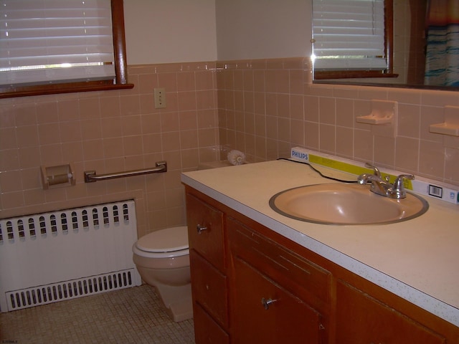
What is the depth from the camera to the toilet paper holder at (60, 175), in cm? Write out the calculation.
Edges: (41, 178), (74, 174)
Actual size across the view: about 17.2 cm
Size in pixels = sqrt((74 - 41)^2 + (178 - 174)^2) = 33 px
Focal length: about 530 px
Distance from the camera = focal length * actual size / size in pixels = 530 * 17.2 / 33 = 276.2 cm
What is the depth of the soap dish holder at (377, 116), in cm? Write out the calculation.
Edges: (355, 117), (397, 117)
Actual size across the view: about 14.3 cm
Size in pixels = 397 - 355 = 42 px
Distance from the camera = focal length * actual size / size in pixels = 530 * 14.3 / 42 = 180.5 cm
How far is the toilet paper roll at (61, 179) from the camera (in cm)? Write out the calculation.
Edges: (47, 181), (72, 177)
Actual size across the view: about 13.2 cm
Size in pixels = sqrt((72 - 47)^2 + (181 - 177)^2) = 25 px
Distance from the camera = focal length * actual size / size in pixels = 530 * 13.2 / 25 = 279.8 cm
